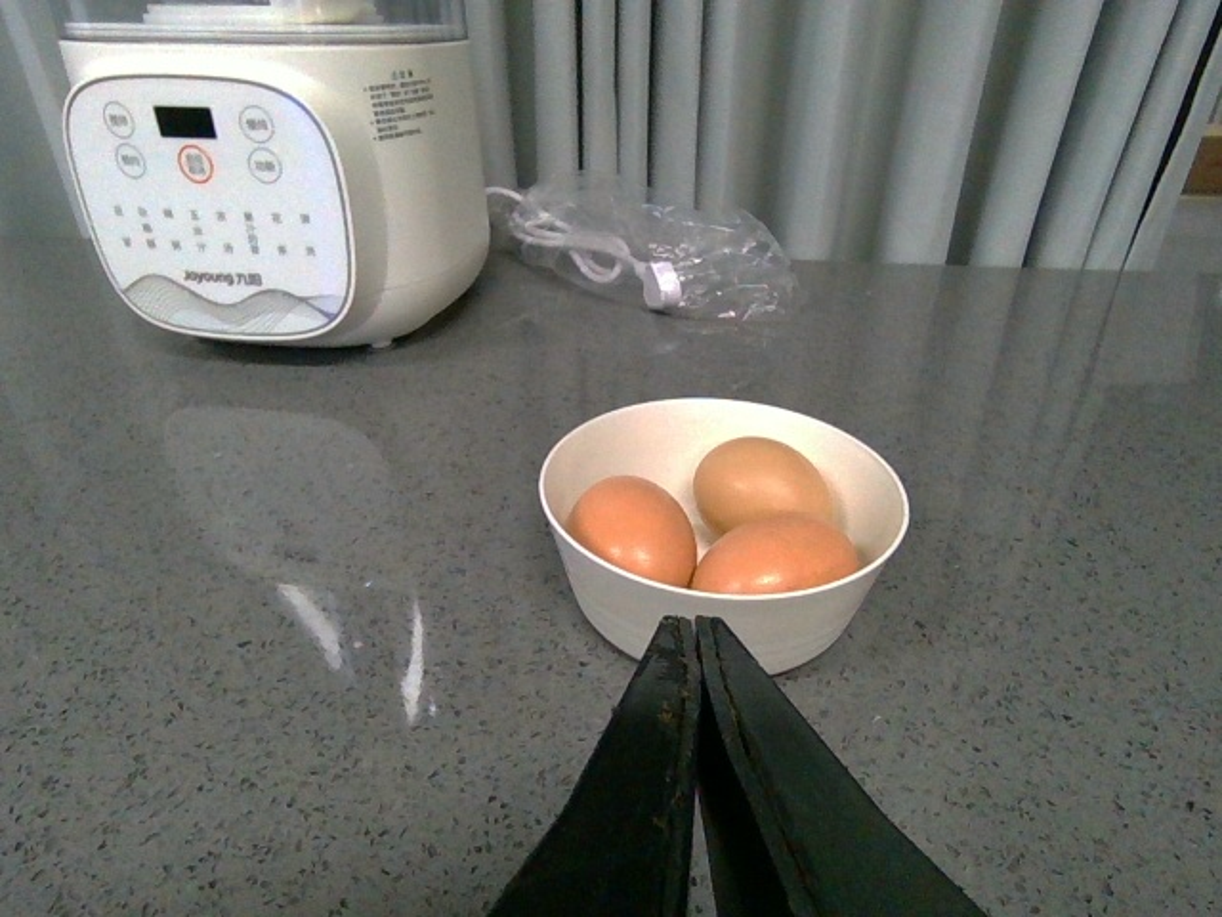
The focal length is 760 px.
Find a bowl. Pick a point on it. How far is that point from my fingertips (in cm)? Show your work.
Where the fingertips would meet: at (672, 638), depth: about 10.0 cm
Bowl: at (655, 440), depth: about 30.0 cm
Ahead = object depth - fingertip depth = 30.0 - 10.0 = 20.0 cm
Right of the fingertips: about 0.9 cm
Down from the fingertips: about -3.3 cm
Distance = sqrt(ahead^2 + right^2 + down^2) = sqrt(20.0^2 + 0.9^2 + (-3.3)^2) = 20.3 cm
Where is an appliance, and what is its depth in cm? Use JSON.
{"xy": [277, 170], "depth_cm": 37.6}
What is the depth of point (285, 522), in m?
0.314
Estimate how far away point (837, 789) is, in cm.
6.8
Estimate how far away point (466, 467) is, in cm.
35.3
